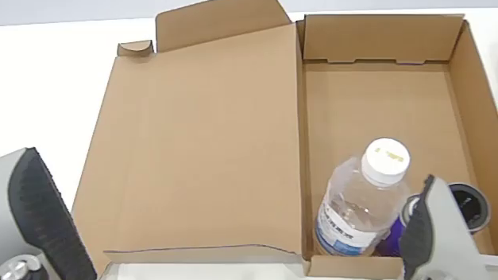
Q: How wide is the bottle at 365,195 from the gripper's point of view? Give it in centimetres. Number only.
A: 6.0
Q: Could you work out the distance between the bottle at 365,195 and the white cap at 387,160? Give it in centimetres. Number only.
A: 3.7
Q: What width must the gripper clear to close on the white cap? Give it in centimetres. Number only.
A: 3.0
